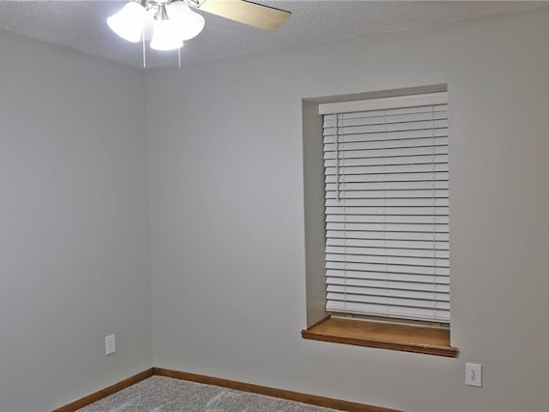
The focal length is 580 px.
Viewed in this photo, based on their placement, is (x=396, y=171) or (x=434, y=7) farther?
(x=396, y=171)

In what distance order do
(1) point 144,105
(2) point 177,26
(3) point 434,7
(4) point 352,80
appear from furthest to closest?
1. (1) point 144,105
2. (4) point 352,80
3. (3) point 434,7
4. (2) point 177,26

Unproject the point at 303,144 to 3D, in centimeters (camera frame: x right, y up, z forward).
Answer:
(17, 36, 347)

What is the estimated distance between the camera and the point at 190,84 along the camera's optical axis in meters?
3.82

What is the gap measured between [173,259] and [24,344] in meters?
1.11

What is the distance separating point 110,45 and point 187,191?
3.39ft

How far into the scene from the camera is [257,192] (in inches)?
142

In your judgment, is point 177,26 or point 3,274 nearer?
point 177,26

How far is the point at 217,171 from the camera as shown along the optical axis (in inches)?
147

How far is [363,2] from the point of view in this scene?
268 centimetres

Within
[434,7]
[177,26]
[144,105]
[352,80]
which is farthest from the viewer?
[144,105]

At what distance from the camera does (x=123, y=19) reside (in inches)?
81.0

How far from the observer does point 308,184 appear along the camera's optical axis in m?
3.54

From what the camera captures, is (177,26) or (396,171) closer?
(177,26)

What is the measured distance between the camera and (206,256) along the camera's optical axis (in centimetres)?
380

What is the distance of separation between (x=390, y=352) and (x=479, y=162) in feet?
3.71

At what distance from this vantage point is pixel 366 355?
3300mm

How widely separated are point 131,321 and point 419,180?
206 centimetres

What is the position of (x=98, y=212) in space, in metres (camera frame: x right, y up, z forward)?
(-1.09, -0.04, 3.60)

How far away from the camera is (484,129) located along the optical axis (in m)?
2.96

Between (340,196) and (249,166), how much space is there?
60 centimetres

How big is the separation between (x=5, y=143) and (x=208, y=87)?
130cm

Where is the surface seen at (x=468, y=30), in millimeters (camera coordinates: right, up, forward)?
(988, 895, 2990)
